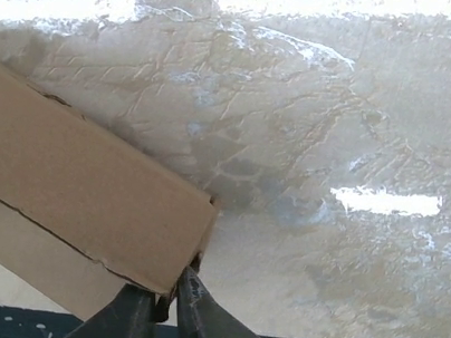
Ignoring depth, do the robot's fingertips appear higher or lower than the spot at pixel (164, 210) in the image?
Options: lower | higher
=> lower
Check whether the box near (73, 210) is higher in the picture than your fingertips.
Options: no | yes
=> yes
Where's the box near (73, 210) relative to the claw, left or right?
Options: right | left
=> left
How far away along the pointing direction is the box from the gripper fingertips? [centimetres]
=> 0.6 centimeters
